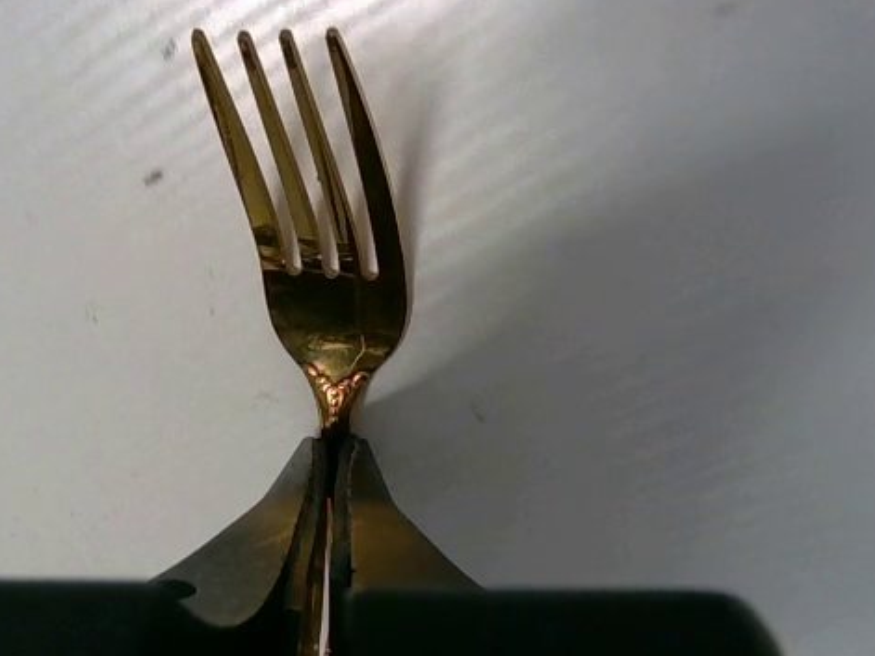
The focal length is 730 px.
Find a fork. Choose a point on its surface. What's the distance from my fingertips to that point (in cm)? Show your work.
Where the fingertips would meet: pixel (337, 456), depth ≈ 14.9 cm
Fork: pixel (337, 313), depth ≈ 13.0 cm
Ahead = object depth - fingertip depth = 13.0 - 14.9 = -1.9 cm
Right of the fingertips ≈ 0.1 cm
Down from the fingertips ≈ -2.8 cm
Straight-line distance = sqrt(ahead^2 + right^2 + down^2) = sqrt((-1.9)^2 + 0.1^2 + (-2.8)^2) = 3.4 cm
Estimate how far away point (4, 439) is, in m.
0.167
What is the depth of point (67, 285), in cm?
14.4
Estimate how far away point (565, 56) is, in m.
0.107
